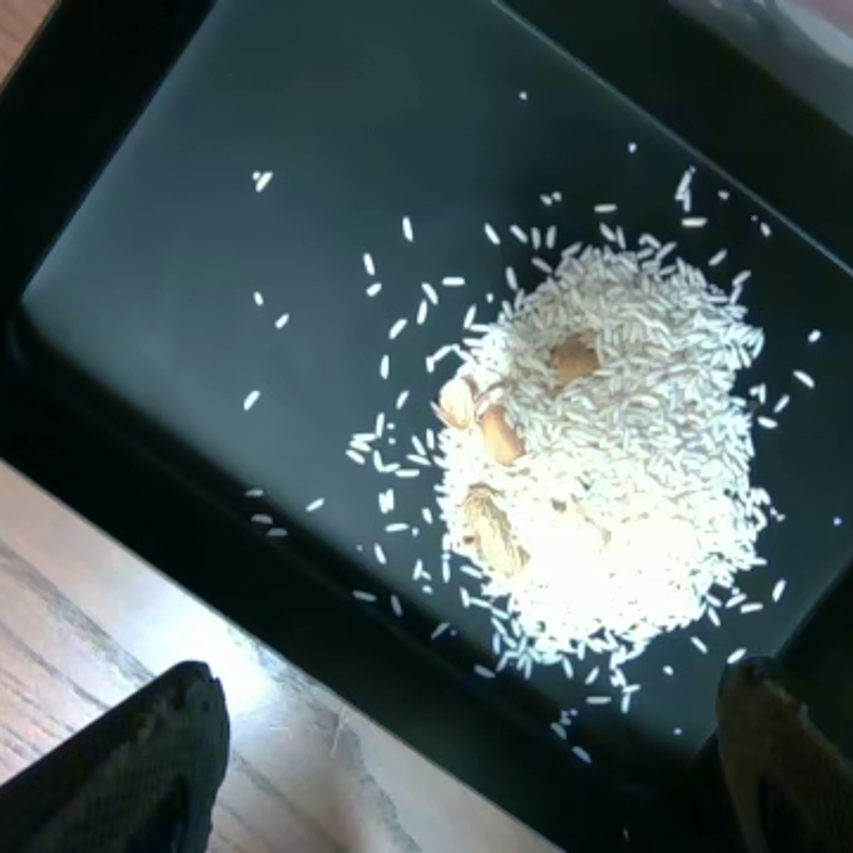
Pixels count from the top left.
Query: Would the gripper have to move left or right to meet the black tray near (77, 332)?
Result: Left
Query: Advance the TCP 21cm along its approach direction: would it remain short of the black tray near (77, 332)?
Result: No
